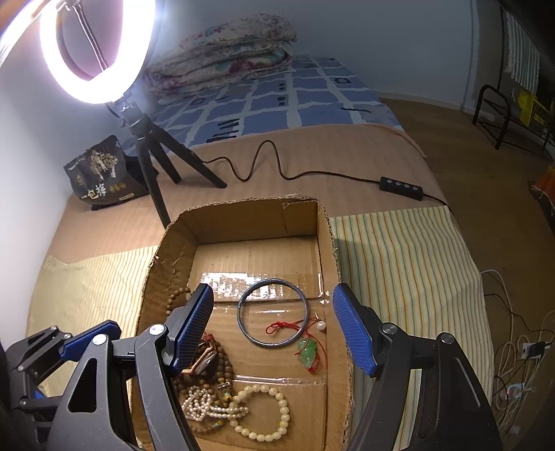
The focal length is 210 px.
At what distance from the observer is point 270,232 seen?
0.24 metres

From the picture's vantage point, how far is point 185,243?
0.792 ft

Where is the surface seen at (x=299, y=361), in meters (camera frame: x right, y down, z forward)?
(0.025, 0.120, 0.169)

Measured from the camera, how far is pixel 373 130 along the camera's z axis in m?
0.36

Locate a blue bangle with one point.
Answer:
[272, 314]

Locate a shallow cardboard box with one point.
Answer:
[326,243]

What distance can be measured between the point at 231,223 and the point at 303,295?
110mm

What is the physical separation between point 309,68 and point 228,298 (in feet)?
3.41

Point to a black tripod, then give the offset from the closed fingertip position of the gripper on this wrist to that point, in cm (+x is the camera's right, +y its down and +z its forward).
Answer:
(147, 164), offset (-17.2, -12.6, 11.5)

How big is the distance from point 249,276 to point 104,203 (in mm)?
411

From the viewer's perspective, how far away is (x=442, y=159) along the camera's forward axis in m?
0.75

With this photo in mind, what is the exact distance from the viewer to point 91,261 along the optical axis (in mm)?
300

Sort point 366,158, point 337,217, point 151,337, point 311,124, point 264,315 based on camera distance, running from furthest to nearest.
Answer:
point 311,124 → point 366,158 → point 337,217 → point 264,315 → point 151,337

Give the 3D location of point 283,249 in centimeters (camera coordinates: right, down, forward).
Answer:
(1.2, 2.2, 23.9)

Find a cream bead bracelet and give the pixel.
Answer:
(264,413)

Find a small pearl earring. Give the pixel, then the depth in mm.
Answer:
[322,325], 180 mm

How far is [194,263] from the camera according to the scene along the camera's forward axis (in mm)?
249

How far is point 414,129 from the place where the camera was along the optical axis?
90.4 centimetres

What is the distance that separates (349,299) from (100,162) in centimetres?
46.8

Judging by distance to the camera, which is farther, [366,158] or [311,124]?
[311,124]

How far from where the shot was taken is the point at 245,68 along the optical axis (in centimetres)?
74.1

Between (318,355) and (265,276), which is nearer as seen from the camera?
(318,355)
